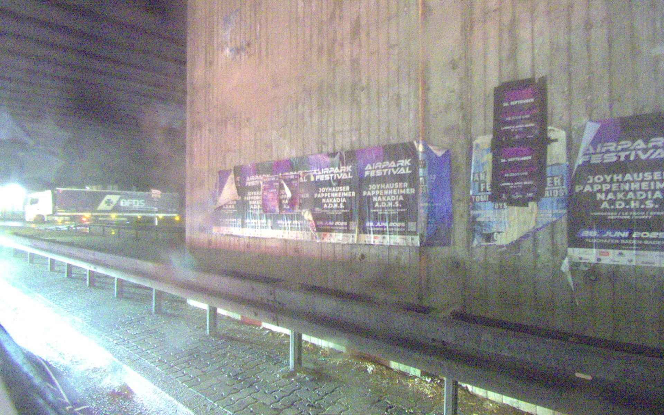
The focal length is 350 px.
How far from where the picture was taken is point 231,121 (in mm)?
4465

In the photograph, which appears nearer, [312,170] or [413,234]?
[413,234]

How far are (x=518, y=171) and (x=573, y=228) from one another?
0.47 m

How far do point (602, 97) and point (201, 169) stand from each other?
4341mm

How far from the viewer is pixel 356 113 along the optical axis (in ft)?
10.3

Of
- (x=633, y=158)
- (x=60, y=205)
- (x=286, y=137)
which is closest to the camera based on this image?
(x=633, y=158)

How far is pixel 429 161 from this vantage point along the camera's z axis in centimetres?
269

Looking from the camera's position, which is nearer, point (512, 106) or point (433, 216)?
point (512, 106)

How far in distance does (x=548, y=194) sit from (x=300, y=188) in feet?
7.20

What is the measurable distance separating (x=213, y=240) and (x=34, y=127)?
14910 millimetres

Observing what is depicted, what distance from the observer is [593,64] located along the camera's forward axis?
2.07 m

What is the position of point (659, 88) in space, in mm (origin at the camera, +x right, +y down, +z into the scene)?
(1837, -632, 1907)

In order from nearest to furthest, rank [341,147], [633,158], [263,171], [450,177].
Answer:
[633,158], [450,177], [341,147], [263,171]

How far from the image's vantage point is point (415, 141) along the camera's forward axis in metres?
2.81

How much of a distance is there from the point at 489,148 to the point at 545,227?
25.0 inches

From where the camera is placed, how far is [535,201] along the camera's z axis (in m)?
2.24

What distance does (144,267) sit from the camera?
8.50 metres

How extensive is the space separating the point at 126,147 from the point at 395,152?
20.2m

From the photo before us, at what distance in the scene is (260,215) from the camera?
399 cm

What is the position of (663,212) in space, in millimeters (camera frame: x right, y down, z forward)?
(1822, 35, 1865)

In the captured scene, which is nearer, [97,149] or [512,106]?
[512,106]

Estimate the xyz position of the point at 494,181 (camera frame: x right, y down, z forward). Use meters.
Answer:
(1.18, -0.17, 2.43)

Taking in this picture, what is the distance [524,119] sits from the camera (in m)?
2.29
